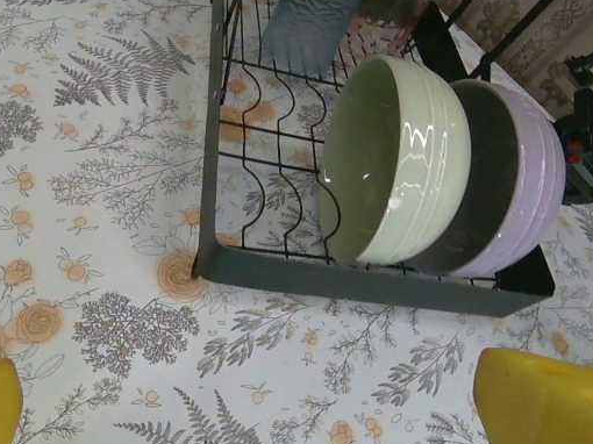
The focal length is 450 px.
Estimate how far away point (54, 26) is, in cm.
45.4
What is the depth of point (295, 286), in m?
0.33
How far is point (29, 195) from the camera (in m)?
0.35
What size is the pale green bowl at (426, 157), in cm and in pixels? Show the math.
Physical size ≈ 13.7 cm
Edge pixels: (386, 264), (406, 60)
Apparent size = √((406 - 386)² + (264 - 60)²) = 205 px
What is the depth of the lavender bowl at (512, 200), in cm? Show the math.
Physical size ≈ 12.7 cm
Edge pixels: (474, 275), (519, 95)
Apparent size = √((519 - 474)² + (275 - 95)²) = 186 px
Depth = focal length × physical size / apparent size = 450 × 12.7 / 186 = 30.7 cm
